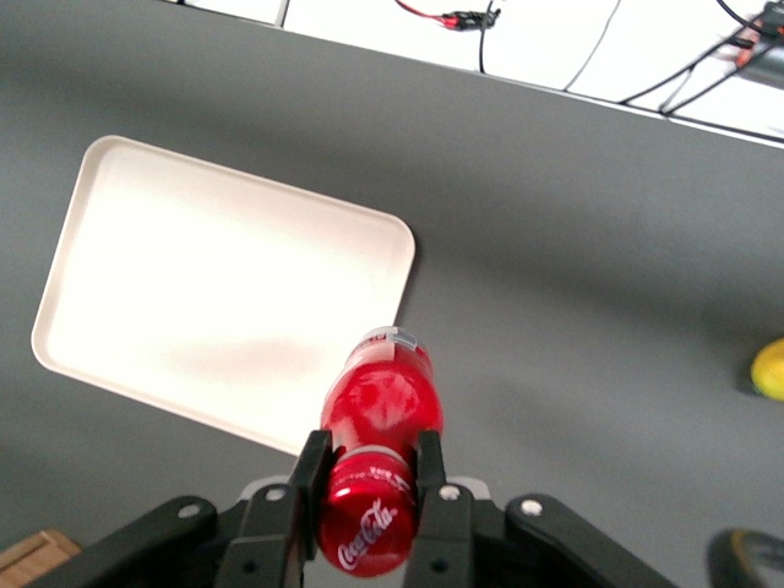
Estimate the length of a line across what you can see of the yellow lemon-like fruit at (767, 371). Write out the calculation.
Physical size ≈ 5.0 cm
Edge pixels: (767, 346), (767, 396)
Apparent size = 396 - 346 = 50 px
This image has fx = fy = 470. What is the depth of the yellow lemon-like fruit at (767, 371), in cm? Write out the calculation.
Distance = focal length × physical size / apparent size = 470 × 5.0 / 50 = 47.0 cm
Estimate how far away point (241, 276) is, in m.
0.508
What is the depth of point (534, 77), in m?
0.494
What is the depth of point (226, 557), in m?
0.080
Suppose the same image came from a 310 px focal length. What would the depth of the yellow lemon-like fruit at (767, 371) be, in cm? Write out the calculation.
Distance = focal length × physical size / apparent size = 310 × 5.0 / 50 = 31.0 cm
